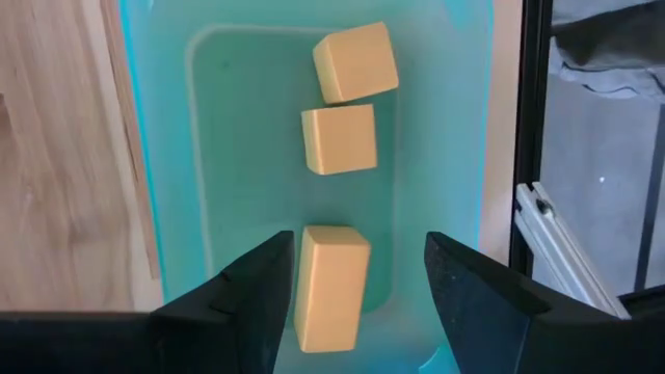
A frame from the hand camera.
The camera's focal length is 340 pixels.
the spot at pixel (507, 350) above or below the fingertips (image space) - below
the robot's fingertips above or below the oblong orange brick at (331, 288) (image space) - above
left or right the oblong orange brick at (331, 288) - left
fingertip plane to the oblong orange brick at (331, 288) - 1.6 inches
